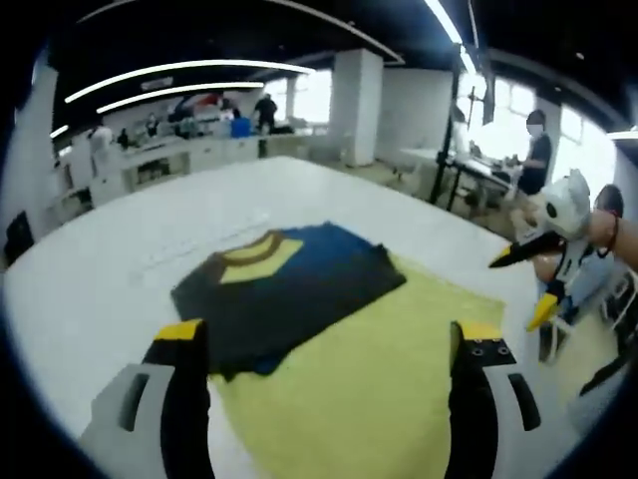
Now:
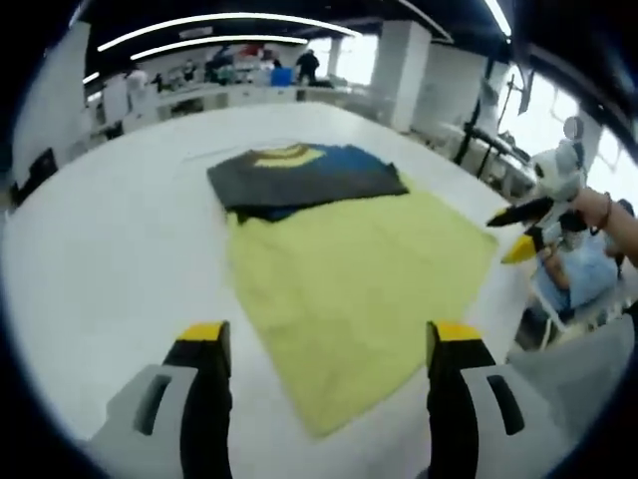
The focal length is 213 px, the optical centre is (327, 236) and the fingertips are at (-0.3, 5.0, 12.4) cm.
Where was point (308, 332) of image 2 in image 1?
out of view
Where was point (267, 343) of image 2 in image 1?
out of view
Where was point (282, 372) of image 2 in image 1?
out of view
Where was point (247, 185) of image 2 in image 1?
[223, 320]
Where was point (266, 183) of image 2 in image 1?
[244, 314]
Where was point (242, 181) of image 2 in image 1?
[216, 313]
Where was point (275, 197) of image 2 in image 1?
[259, 339]
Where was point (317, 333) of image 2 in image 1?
out of view
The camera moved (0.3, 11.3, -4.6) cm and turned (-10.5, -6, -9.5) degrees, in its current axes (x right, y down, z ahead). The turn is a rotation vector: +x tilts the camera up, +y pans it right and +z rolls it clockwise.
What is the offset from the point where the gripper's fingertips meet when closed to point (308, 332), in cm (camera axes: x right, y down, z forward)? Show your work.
In image 1: out of view, so can't triangulate
Estimated depth ≈ 15.9 cm
Right of the camera ≈ -1.5 cm
Down from the camera ≈ 7.8 cm
Offset = (right, down, depth) - fingertips = (-1.5, 7.8, 15.9) - (-0.3, 5.0, 12.4) = (-1.2, 2.8, 3.5) cm
Between the fingers? no
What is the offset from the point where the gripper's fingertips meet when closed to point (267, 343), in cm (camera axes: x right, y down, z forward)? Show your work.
In image 1: out of view, so can't triangulate
Estimated depth ≈ 14.6 cm
Right of the camera ≈ -4.6 cm
Down from the camera ≈ 8.3 cm
Offset = (right, down, depth) - fingertips = (-4.6, 8.3, 14.6) - (-0.3, 5.0, 12.4) = (-4.3, 3.3, 2.2) cm
Between the fingers? no
